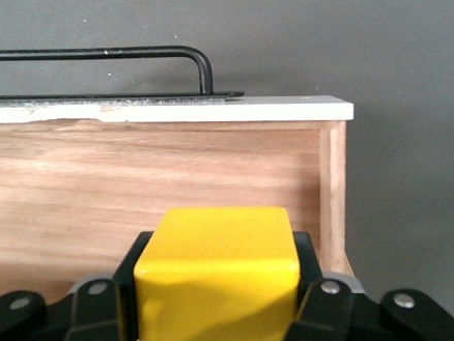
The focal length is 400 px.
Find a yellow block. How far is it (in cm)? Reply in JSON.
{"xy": [217, 270], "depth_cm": 11.7}
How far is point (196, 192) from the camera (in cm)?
28.8
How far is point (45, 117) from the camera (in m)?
0.228
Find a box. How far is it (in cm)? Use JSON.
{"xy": [33, 195], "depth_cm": 29.1}
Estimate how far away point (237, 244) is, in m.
0.130
